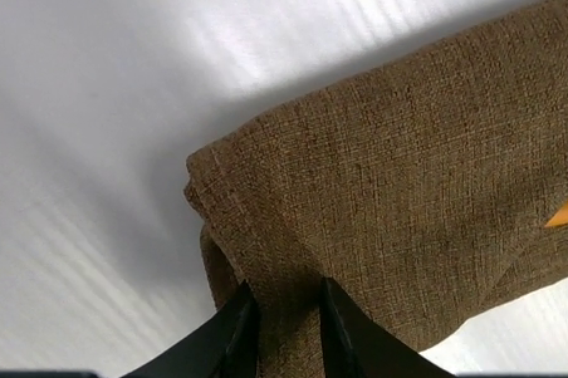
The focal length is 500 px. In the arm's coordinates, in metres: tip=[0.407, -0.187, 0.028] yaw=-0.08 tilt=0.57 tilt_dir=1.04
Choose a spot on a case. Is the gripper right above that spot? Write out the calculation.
Case: at (436, 166)
Spot straight below the gripper: (287, 291)
Gap right in the image ~ 0.041 m
Gap up in the image ~ 0.037 m
Image right, in the arm's axes = (cos(yaw), sin(yaw)) = (cos(-0.08), sin(-0.08)) = (0.997, -0.080)
Image up, in the arm's axes = (-sin(yaw), cos(yaw)) = (0.080, 0.997)
Move = gap right * image right + gap up * image up = 0.041 * (0.997, -0.080) + 0.037 * (0.080, 0.997) = (0.044, 0.034) m
Target = tip + move = (0.407, -0.187) + (0.044, 0.034) = (0.451, -0.153) m
Length of the move = sqrt(0.044**2 + 0.034**2) = 0.056 m
Lined up (within 0.02 m)? 0.056 >= 0.02, so no
